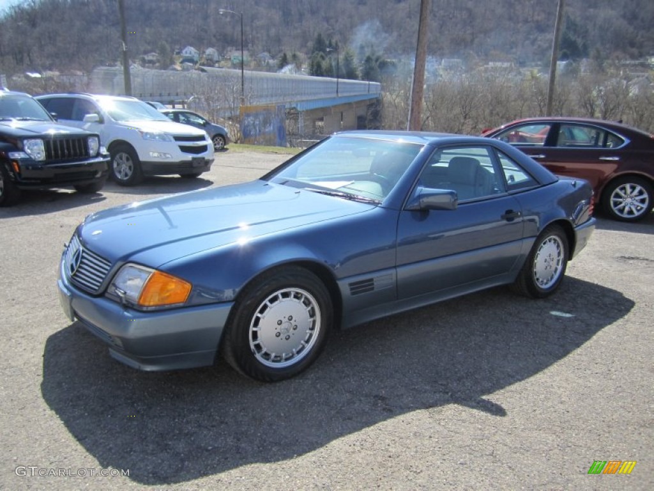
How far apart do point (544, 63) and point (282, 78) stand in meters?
38.9

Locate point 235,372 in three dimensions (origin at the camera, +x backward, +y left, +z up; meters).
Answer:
(-3.28, 0.56, -0.79)

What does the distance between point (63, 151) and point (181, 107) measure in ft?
110

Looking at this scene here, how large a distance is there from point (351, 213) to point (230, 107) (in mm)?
30379

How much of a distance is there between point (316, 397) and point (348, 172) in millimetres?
1886

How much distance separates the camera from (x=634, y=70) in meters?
51.9

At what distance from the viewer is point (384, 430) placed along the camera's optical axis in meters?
2.76

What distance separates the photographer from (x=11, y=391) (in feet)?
9.77

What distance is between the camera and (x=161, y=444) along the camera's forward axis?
258 centimetres

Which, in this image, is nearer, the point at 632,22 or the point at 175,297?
the point at 175,297

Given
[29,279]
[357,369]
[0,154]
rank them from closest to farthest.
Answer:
[357,369], [29,279], [0,154]

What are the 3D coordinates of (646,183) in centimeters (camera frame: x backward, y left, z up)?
(-823, -499, 97)

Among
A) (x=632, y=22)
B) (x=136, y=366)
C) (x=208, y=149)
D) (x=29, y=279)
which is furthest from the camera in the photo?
(x=632, y=22)

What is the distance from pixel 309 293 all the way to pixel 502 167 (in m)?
2.28

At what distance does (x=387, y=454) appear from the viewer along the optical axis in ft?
8.42

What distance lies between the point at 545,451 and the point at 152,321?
208 cm

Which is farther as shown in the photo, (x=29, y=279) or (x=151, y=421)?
(x=29, y=279)

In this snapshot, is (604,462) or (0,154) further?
(0,154)

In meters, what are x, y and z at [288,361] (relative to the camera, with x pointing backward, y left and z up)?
(-3.19, 0.23, -0.70)

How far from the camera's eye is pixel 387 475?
2.41m

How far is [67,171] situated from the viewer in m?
8.18

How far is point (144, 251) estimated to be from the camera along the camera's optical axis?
9.57ft

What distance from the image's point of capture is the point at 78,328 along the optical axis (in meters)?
3.77
